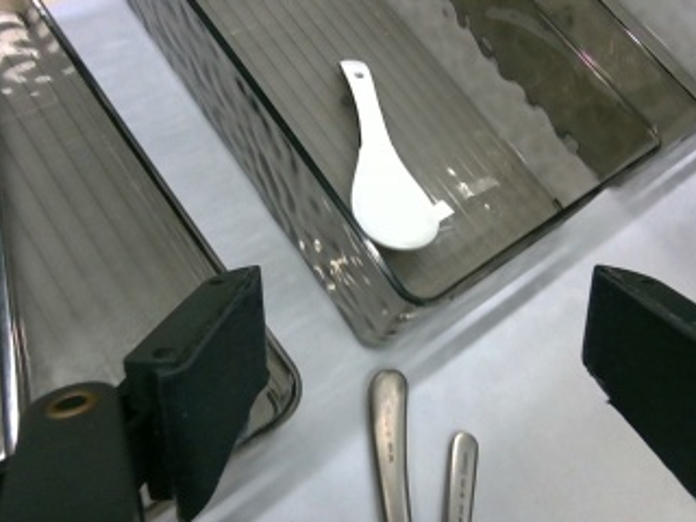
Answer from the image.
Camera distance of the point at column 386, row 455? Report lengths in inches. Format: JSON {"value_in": 8}
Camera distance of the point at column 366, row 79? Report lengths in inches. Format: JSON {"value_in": 10}
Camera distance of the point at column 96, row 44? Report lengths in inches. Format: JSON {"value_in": 10}
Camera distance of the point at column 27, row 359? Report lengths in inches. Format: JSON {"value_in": 8}
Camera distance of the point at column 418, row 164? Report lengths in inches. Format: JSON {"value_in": 10}
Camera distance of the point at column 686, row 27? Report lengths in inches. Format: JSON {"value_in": 13}
